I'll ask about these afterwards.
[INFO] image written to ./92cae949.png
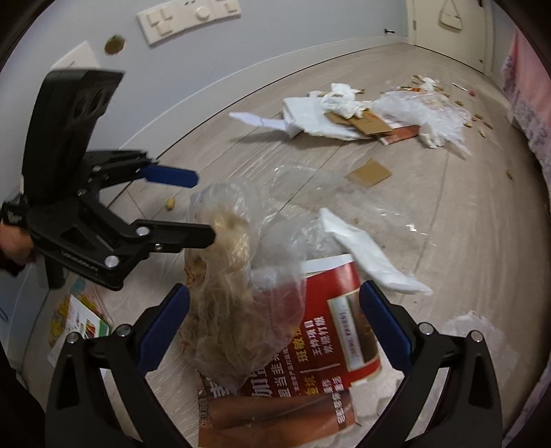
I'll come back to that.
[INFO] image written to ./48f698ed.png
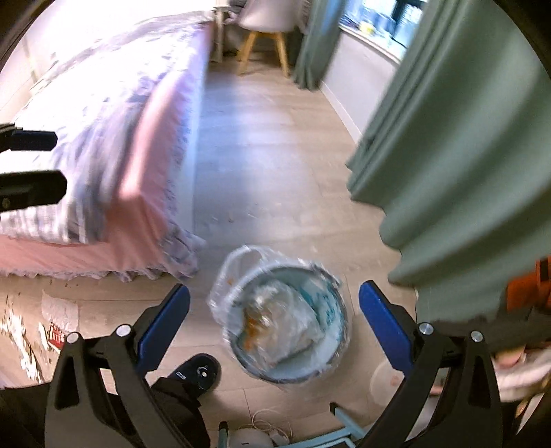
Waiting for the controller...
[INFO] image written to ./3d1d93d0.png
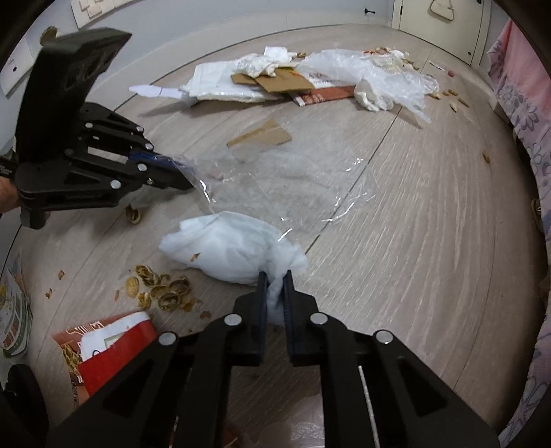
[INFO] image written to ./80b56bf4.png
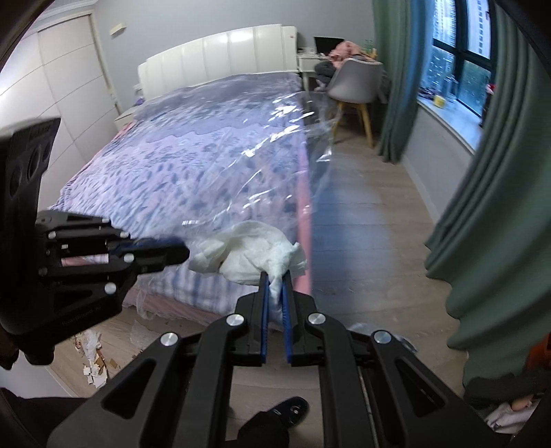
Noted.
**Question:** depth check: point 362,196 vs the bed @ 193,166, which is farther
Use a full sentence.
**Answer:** Between point 362,196 and the bed @ 193,166, the one lying at greater depth is point 362,196.

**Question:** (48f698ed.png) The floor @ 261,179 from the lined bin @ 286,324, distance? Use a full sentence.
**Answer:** The distance separating the floor @ 261,179 and the lined bin @ 286,324 is roughly 64.8 cm.

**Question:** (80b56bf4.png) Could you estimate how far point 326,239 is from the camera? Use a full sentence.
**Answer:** The estimated depth of point 326,239 from the camera is 107.5 cm.

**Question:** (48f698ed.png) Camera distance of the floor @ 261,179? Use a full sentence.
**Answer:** Measured from the camera, the floor @ 261,179 is 88.6 cm away.

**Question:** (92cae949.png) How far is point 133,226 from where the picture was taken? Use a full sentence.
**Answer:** The camera is separated from point 133,226 by 10.1 cm.

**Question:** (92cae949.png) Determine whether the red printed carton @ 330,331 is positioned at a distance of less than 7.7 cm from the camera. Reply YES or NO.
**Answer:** NO

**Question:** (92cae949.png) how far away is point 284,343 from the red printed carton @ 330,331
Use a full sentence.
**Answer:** The straight-line distance between the red printed carton @ 330,331 and point 284,343 is 3.5 cm.

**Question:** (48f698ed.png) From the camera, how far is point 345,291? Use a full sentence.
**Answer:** The image puts point 345,291 at a depth of 73.0 cm.

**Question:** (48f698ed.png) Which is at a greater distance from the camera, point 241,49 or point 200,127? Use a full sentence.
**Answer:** Given point 241,49 and point 200,127, the farther one from the lens is point 241,49.

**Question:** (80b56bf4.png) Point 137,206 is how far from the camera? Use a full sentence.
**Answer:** The camera's distance to point 137,206 comes out to 67.3 cm.

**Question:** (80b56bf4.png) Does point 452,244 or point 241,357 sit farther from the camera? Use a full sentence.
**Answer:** For point 452,244 versus point 241,357, the deeper object is point 452,244.

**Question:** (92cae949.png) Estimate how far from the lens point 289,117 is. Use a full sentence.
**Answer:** Relative to the camera, point 289,117 sits at a depth of 31.8 cm.

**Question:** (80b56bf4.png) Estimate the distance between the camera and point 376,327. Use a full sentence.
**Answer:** In camera coordinates, point 376,327 has a depth of 77.0 cm.

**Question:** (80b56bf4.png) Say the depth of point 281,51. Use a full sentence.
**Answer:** Looking through the camera, point 281,51 is about 148.9 cm away.

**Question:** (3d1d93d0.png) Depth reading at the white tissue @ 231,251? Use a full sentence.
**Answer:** The estimated depth of the white tissue @ 231,251 from the camera is 13.0 cm.

